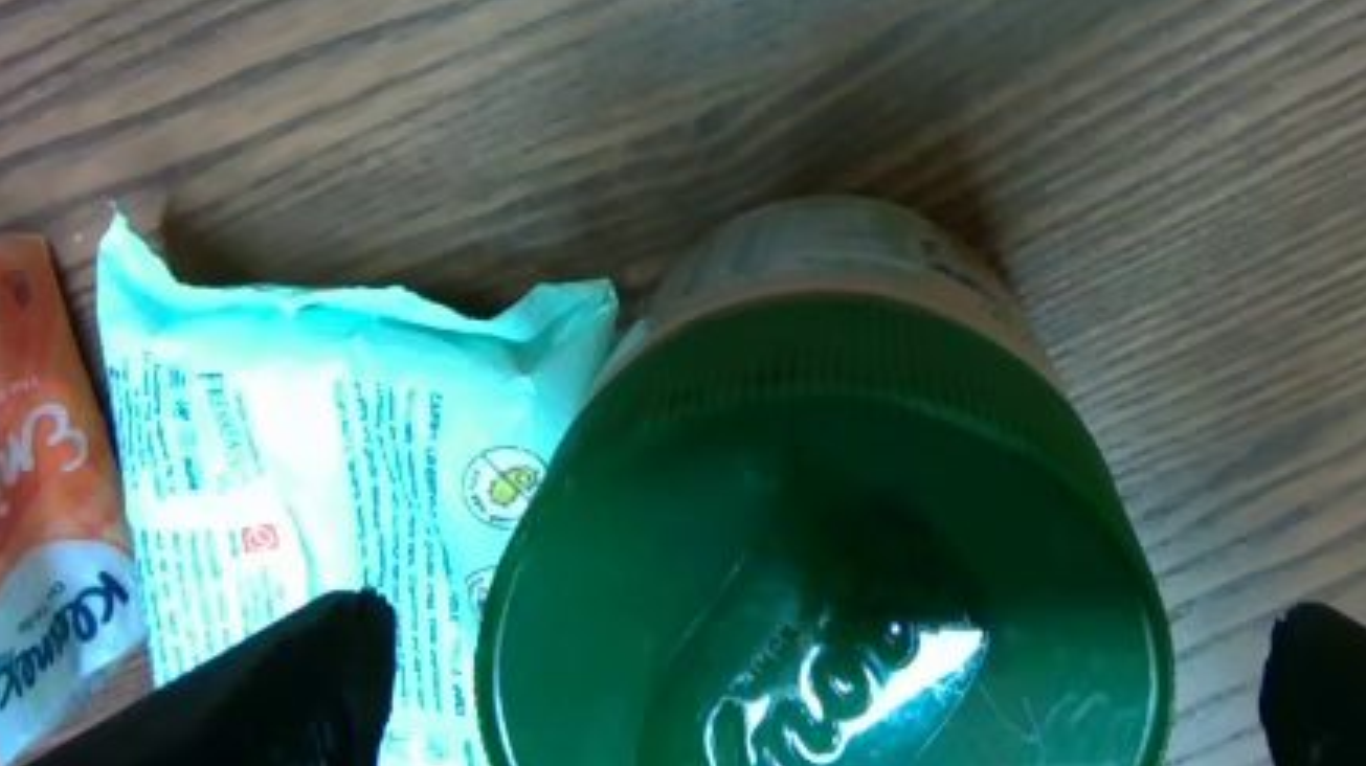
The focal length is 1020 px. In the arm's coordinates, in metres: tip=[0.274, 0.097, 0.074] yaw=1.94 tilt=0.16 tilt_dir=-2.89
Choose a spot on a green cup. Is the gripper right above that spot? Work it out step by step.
Green cup: at (827, 648)
Where the gripper would land: (833, 651)
Gap right in the image: about 0.000 m
Gap up in the image: about 0.003 m
Image right, in the arm's axes = (cos(yaw), sin(yaw)) = (cos(1.94), sin(1.94)) = (-0.361, 0.933)
Image up, in the arm's axes = (-sin(yaw), cos(yaw)) = (-0.933, -0.361)
Move = gap right * image right + gap up * image up = 0.000 * (-0.361, 0.933) + 0.003 * (-0.933, -0.361) = (-0.003, -0.001) m
New position = tip + move = (0.274, 0.097) + (-0.003, -0.001) = (0.271, 0.096) m
Length of the move = sqrt((-0.003)^2 + (-0.001)^2) = 0.003 m
Lined up (within 0.02 m)? 0.003 < 0.02, so yes
